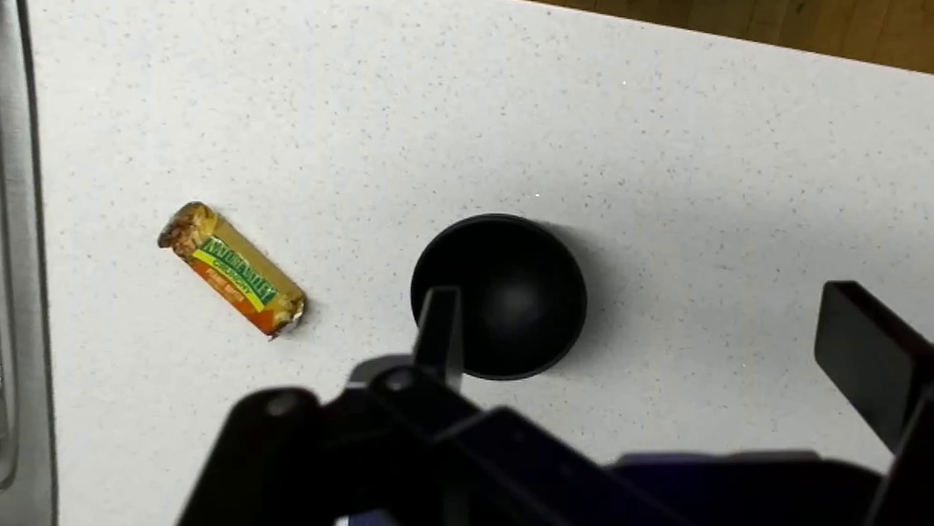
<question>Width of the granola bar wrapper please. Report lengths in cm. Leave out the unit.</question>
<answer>4.3</answer>
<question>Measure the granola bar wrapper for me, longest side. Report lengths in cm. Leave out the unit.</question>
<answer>12.1</answer>
